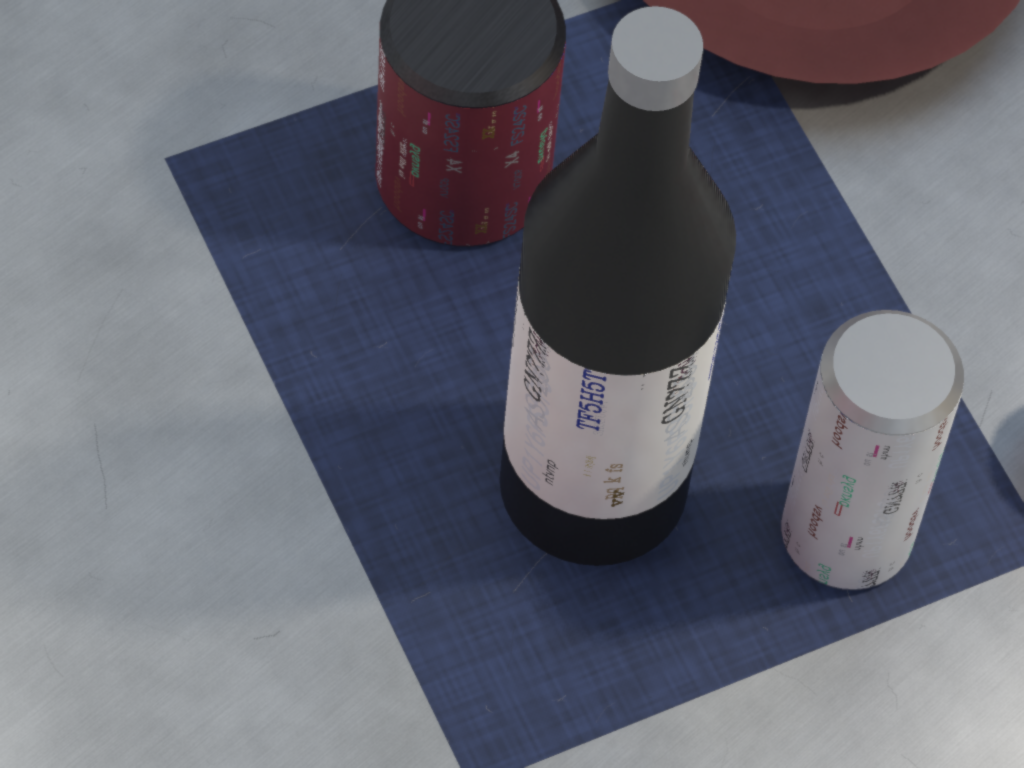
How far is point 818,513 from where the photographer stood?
1.35 meters

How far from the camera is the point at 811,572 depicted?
1383 mm

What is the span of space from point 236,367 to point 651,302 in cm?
26.0

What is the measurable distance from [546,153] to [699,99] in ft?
0.34

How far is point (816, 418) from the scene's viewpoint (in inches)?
51.39

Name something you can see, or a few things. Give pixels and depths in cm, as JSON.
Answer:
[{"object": "can", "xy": [871, 448], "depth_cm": 128.8}]

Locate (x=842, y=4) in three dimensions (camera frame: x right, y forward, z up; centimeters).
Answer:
(14.4, 152.9, 16.6)

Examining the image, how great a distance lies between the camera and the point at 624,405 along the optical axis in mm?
1279

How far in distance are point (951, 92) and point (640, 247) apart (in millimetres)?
346

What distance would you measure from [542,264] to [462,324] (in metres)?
0.21

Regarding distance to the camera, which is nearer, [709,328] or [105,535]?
[709,328]

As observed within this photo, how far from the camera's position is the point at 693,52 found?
45.17 inches

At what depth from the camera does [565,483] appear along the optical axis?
52.65 inches

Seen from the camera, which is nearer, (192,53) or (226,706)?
(226,706)

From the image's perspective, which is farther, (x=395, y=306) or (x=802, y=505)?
(x=395, y=306)

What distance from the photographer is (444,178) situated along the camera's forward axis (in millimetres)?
1414

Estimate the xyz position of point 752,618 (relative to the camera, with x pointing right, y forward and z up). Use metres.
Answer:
(0.095, 1.381, -0.092)

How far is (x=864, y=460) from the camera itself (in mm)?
1296
